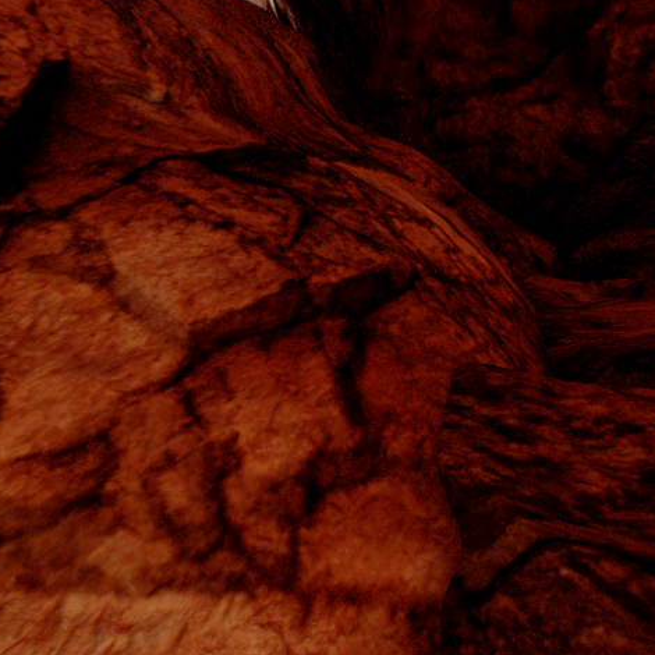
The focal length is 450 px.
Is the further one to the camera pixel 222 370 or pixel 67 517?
pixel 222 370

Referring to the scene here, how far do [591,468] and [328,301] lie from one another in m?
1.76

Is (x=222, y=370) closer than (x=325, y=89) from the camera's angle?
Yes

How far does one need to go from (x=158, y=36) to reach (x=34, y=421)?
18.9 feet

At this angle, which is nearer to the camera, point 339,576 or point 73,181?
point 339,576

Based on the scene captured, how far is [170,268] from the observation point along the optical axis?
9.67ft

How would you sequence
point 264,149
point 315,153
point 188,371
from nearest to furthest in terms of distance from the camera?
point 188,371 < point 264,149 < point 315,153

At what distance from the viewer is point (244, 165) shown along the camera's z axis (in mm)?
4254

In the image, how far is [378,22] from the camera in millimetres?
10147

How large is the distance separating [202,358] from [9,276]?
139 centimetres

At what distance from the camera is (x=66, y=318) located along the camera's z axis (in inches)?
101

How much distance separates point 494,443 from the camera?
7.96ft

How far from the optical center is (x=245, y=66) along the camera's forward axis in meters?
6.68

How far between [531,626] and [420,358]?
161cm

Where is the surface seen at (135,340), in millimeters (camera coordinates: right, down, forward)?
(-1098, 81, 2503)

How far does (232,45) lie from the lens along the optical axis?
7.07m

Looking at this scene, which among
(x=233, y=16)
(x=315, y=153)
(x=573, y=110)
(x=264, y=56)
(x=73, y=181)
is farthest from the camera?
(x=573, y=110)

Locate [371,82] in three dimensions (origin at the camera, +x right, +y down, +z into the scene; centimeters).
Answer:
(99, -568, 1071)

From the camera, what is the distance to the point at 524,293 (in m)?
6.23

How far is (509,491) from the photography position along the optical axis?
2107 mm

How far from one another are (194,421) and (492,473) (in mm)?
1522

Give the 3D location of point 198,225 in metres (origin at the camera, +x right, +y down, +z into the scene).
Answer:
(-0.97, -0.76, 3.33)

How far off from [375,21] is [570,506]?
11.1m
